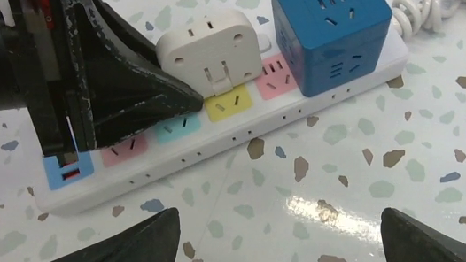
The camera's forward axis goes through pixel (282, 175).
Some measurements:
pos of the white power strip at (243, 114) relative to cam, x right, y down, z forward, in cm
(-2.9, -4.5, 25.9)
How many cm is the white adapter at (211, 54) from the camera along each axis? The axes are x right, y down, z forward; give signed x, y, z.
(-4.5, -7.6, 21.8)
